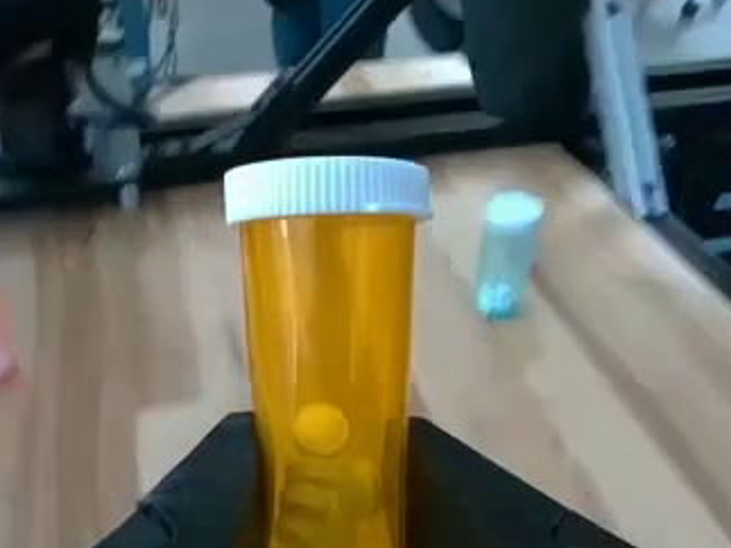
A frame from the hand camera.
depth of the spot at pixel x=589, y=281: 0.419 metres
the spot at pixel x=143, y=91 depth: 0.526 metres
farther item, the spot at pixel x=417, y=127 vs the spot at pixel x=675, y=245: the spot at pixel x=417, y=127
the spot at pixel x=508, y=223–the spot at pixel x=589, y=281 distance: 0.088 metres
point-to-point distance the spot at pixel x=143, y=91–the spot at pixel x=446, y=295: 0.278 metres
